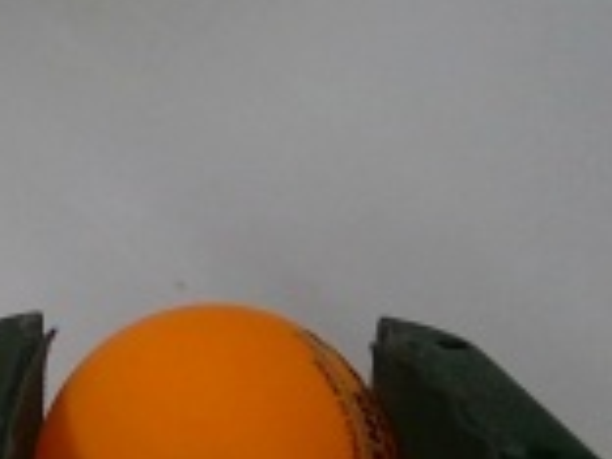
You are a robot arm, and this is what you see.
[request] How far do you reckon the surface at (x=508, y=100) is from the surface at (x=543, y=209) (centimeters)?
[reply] 3.2 cm
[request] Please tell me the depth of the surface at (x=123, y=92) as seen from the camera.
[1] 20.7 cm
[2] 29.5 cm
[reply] [1] 20.7 cm
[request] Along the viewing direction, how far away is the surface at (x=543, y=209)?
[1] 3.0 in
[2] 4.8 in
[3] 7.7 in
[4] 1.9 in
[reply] [3] 7.7 in
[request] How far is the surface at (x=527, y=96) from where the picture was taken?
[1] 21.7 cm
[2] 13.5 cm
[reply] [1] 21.7 cm
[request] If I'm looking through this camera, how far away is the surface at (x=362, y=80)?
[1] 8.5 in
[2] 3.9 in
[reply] [1] 8.5 in
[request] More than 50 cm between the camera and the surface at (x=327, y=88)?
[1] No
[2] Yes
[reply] [1] No
